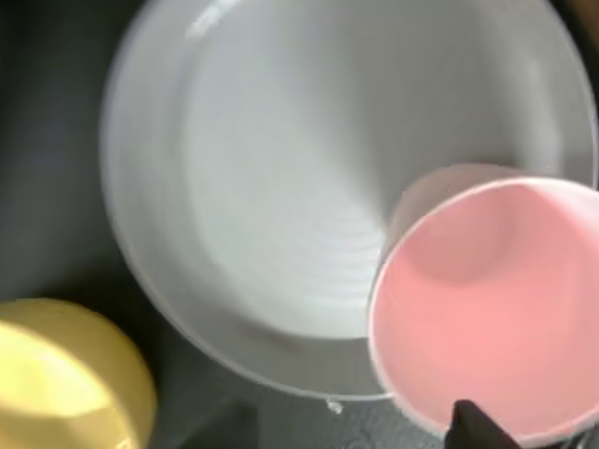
How far away along the pointing direction is the plate at (280, 172) from the gripper fingertips?
Moving straight along its axis, the tool tip reaches the level of the plate at (280, 172) after 13.0 cm.
The pink cup at (519, 306), left or right of the fingertips, and how much?
Relative to the jaws, the side-to-side position of the pink cup at (519, 306) is 6.5 cm right.
What side-to-side motion aligns the claw with the plate at (280, 172)?
For the fingers to line up with the plate at (280, 172), the hand should shift 3.0 cm left.
How far does the arm still need to advance before the fingertips are even with the pink cup at (519, 306)?
In the gripper's forward direction, the gap from the tips to the pink cup at (519, 306) measures 8.8 cm.
